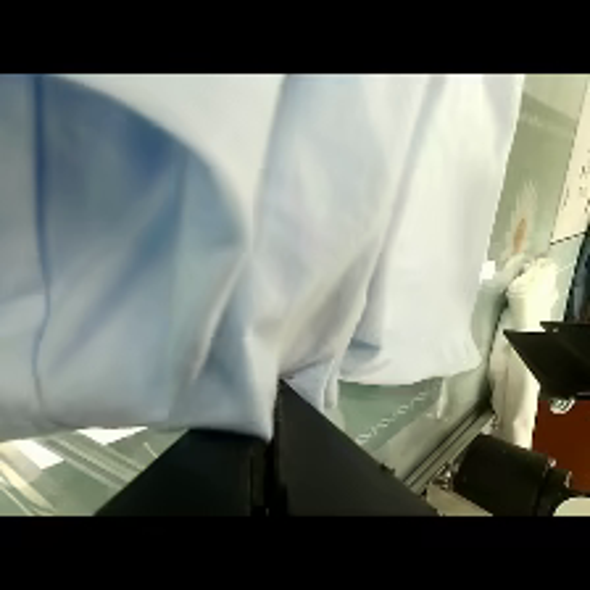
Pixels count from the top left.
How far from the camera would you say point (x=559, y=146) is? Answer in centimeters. I'd say 70.7 cm.
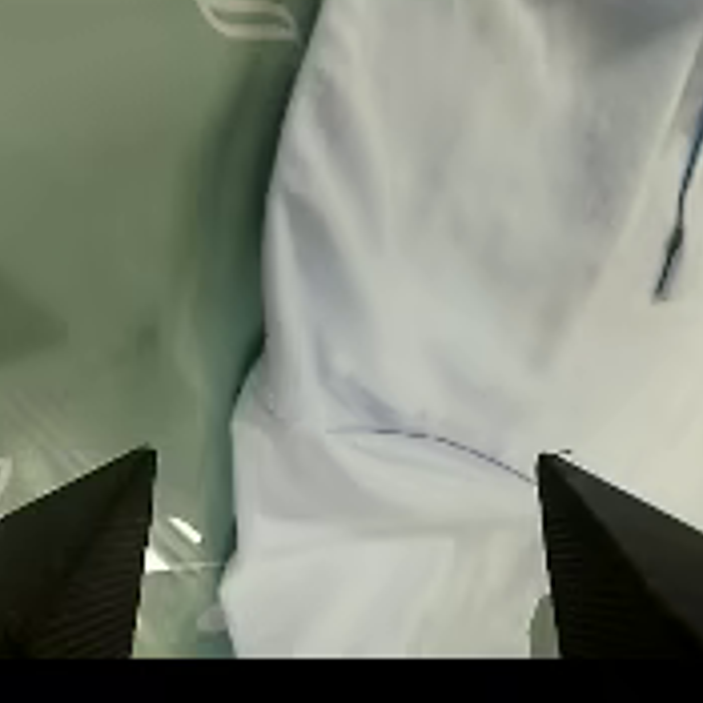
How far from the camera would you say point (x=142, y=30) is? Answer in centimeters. I'd say 15.6 cm.
